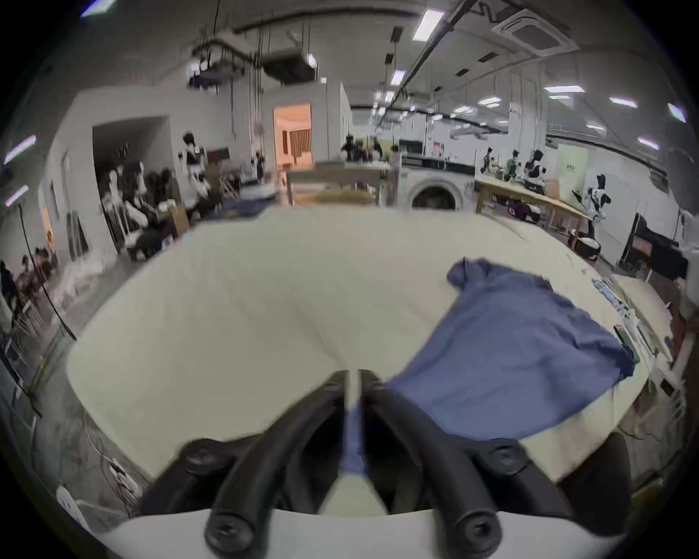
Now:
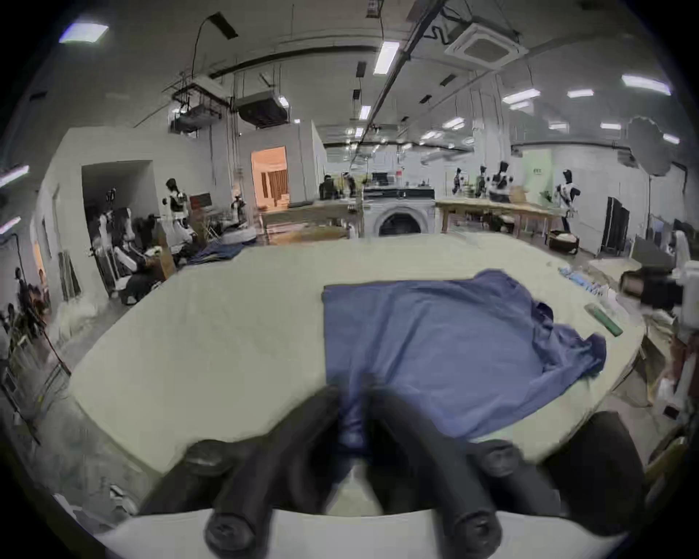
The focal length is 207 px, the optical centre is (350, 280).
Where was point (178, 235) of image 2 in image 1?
[193, 189]
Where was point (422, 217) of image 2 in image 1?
[459, 194]
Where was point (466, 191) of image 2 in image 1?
[494, 173]
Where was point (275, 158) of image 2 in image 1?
[299, 116]
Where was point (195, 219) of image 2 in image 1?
[211, 173]
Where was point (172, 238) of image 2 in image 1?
[187, 193]
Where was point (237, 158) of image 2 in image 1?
[259, 114]
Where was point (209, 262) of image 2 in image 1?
[225, 221]
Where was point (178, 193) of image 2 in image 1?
[195, 148]
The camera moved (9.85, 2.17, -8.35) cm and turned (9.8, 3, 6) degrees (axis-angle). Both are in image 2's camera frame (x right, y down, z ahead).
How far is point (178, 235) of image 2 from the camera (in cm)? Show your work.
In image 1: (193, 189)
Lens distortion: too large to triangulate
Estimated depth ≈ 275.2 cm
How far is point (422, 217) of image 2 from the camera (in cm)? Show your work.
In image 1: (459, 194)
Lens distortion: too large to triangulate
Estimated depth ≈ 153.2 cm
